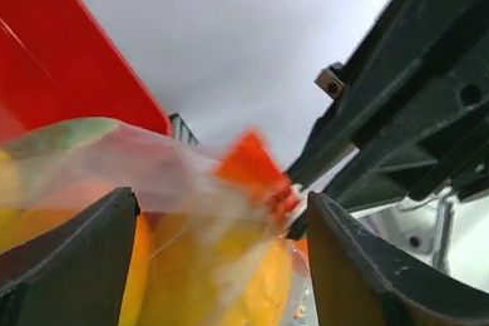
the yellow fruit at pixel [196, 271] offset left or right = 1 cm to the left
